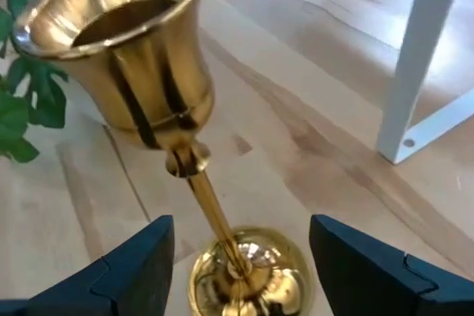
Camera view: the tall holder at [121, 41] left or right of the gripper?
Answer: left
State the up/down offset of the tall holder at [121, 41] from the gripper's pointing line in the gripper's frame. Measure in inches. A rough figure will do. Just the number. Count up as positive.
Answer: 2
